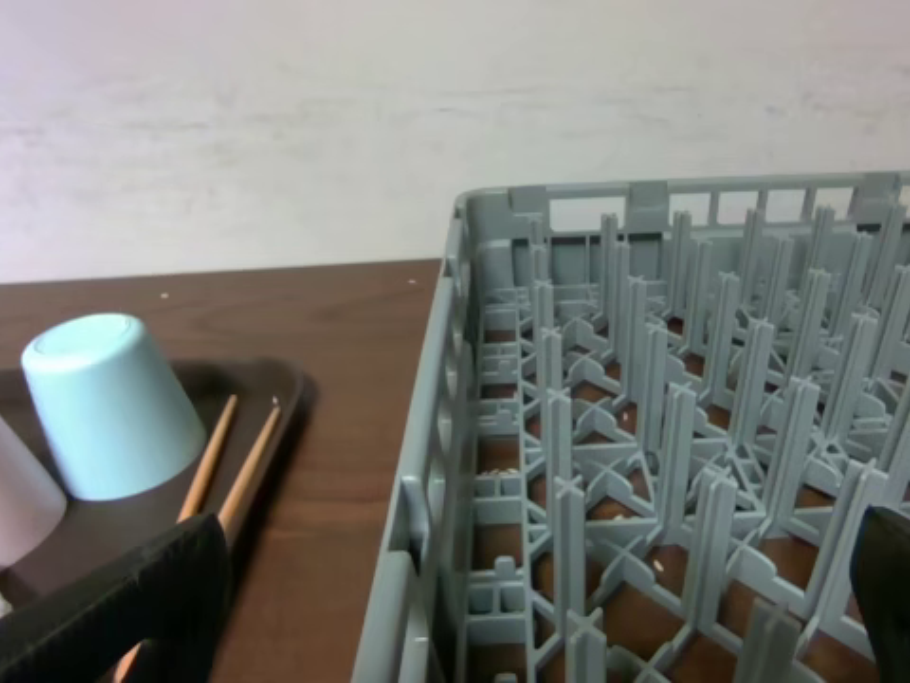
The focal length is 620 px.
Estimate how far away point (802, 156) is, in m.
0.570
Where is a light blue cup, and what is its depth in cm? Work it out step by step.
Location: (114, 406)
Edge pixels: (79, 318), (146, 487)
Size in pixels = √((146 - 79)² + (487 - 318)²) = 182 px
Physical size ≈ 9.8 cm
Distance = focal length · physical size / size in pixels = 620 · 9.8 / 182 = 33.4 cm
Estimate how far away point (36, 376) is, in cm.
30.2
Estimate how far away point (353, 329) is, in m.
0.491
